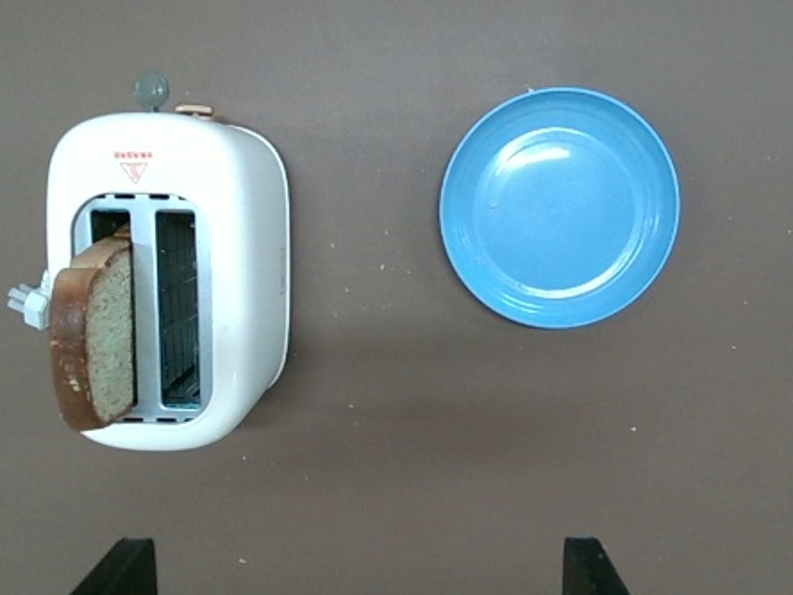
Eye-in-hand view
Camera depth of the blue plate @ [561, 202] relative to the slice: farther.
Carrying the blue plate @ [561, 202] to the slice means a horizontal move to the left in the frame.
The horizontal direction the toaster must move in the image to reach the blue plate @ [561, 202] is right.
